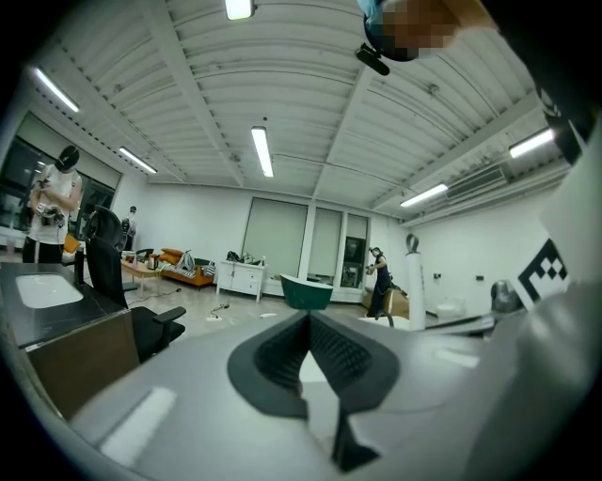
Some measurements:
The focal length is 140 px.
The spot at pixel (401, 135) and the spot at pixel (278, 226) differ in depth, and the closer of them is the spot at pixel (401, 135).
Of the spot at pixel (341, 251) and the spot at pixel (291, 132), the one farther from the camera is the spot at pixel (341, 251).
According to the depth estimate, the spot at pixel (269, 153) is 6.1ft from the camera.
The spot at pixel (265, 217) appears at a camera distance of 11.7ft.
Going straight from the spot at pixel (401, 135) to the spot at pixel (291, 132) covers 5.1ft.
